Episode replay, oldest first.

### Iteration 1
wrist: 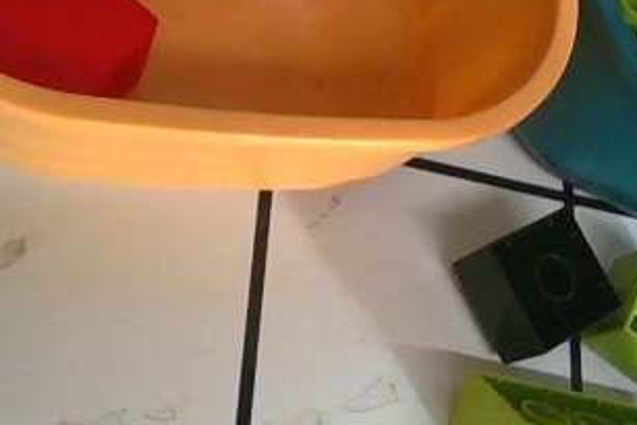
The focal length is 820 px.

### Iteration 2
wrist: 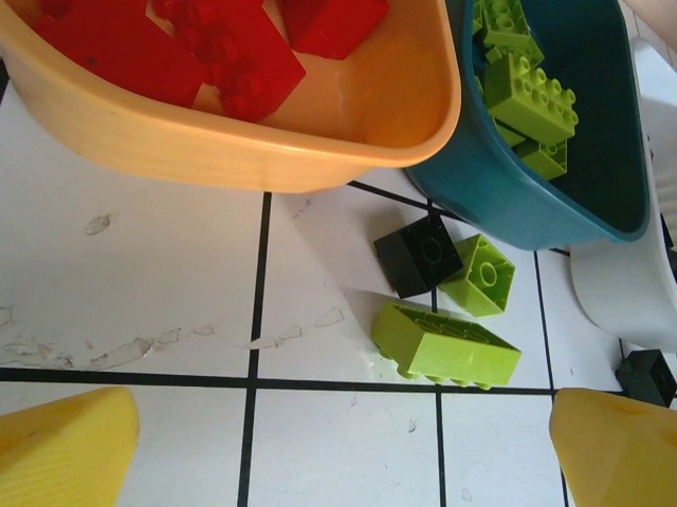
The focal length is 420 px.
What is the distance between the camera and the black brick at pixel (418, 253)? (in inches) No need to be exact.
8
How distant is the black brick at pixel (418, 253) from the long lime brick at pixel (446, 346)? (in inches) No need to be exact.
2
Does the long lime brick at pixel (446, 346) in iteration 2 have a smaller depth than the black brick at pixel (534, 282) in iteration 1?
yes
